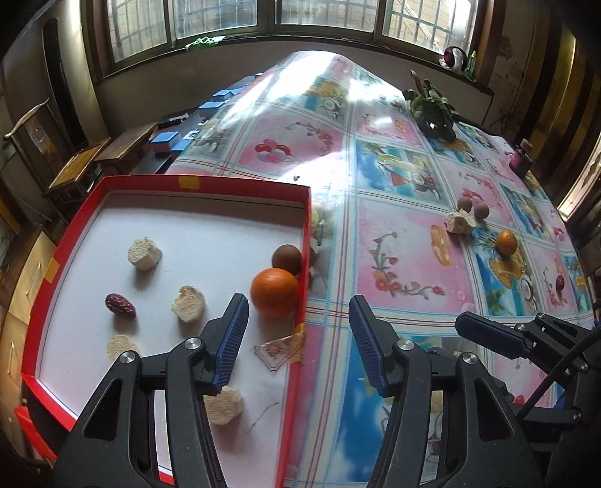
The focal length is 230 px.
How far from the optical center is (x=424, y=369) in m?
0.061

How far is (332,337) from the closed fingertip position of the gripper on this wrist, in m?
0.053

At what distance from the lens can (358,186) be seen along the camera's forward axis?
262 mm

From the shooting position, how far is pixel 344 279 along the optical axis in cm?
19.2

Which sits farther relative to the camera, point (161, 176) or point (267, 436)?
point (161, 176)

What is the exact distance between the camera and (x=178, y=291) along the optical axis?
16.7 cm

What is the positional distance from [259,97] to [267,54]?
0.989 metres

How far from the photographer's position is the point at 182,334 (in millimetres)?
148

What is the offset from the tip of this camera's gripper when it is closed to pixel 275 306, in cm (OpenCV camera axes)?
(-1.4, 0.5, 1.8)

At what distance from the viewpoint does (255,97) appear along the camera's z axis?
1.033ft

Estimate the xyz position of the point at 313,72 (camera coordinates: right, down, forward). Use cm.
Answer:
(3.0, -34.7, 36.9)

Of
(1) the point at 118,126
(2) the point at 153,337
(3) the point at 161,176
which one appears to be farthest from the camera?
(1) the point at 118,126

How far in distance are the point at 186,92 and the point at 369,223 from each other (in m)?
1.471

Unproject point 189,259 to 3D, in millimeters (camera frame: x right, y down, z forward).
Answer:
(-93, 12, 185)

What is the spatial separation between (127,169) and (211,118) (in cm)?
102.2

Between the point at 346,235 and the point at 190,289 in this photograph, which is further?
the point at 346,235

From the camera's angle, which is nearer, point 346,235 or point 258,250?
point 258,250

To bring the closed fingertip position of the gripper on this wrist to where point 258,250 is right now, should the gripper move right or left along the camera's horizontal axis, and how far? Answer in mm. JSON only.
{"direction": "left", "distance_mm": 33}

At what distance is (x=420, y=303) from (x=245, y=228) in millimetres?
172

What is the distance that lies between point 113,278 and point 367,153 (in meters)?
0.351

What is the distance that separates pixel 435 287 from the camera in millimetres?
188

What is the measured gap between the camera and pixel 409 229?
227 millimetres

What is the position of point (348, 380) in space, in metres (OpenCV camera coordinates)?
(0.036, 0.096, 0.143)

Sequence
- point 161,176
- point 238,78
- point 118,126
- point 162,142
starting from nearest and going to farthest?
1. point 161,176
2. point 162,142
3. point 238,78
4. point 118,126

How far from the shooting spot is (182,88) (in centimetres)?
105.6

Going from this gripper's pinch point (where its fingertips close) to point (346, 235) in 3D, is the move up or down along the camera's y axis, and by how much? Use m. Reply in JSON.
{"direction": "up", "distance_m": 0.044}

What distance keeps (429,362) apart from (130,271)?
226mm
